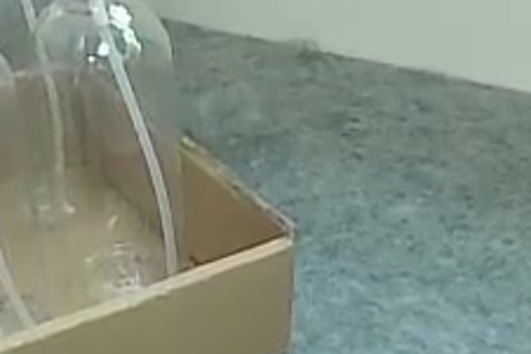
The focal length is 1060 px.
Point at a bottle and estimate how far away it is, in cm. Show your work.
Pixel: (102, 45)
Edges: (39, 50), (165, 34)
Apparent size = sqrt((165 - 39)^2 + (50 - 34)^2) = 127 px
True size ≈ 3.5 cm
Distance from the camera = focal length * true size / apparent size = 1060 * 3.5 / 127 = 29.2 cm
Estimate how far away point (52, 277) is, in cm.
34.8
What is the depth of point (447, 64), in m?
0.467
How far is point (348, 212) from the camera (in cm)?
38.2
